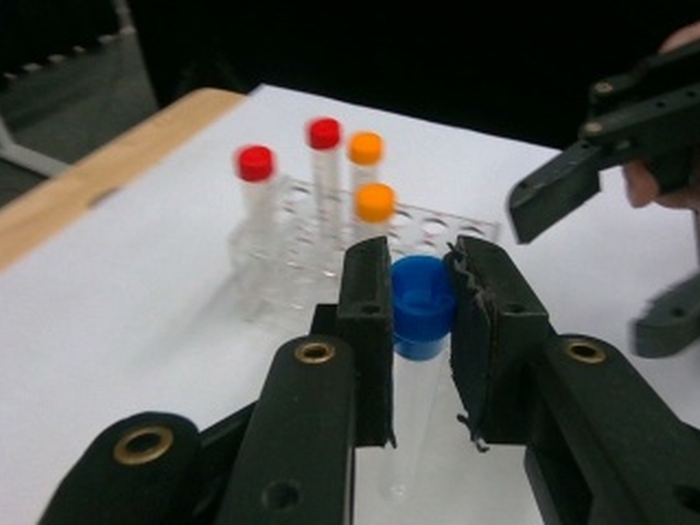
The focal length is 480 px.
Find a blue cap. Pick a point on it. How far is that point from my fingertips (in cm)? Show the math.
Where the fingertips would meet: pixel (420, 290), depth ≈ 11.2 cm
Blue cap: pixel (423, 289), depth ≈ 9.6 cm
Forward = object depth - fingertip depth = 9.6 - 11.2 = -1.6 cm
Right of the fingertips ≈ -0.1 cm
Down from the fingertips ≈ -0.1 cm
Total distance = √(forward² + right² + down²) = √((-1.6)² + (-0.1)² + (-0.1)²) = 1.6 cm
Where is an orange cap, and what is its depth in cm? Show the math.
Position in the image: (375, 202)
Opposite edges: (355, 203), (394, 203)
Size in pixels = 394 - 355 = 39 px
True size ≈ 2.0 cm
Depth = focal length × true size / size in pixels = 480 × 2.0 / 39 = 24.6 cm
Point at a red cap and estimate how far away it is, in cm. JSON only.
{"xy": [254, 156], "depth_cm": 25.1}
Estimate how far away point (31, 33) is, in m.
1.901
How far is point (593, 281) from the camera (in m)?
0.372
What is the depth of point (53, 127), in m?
1.664
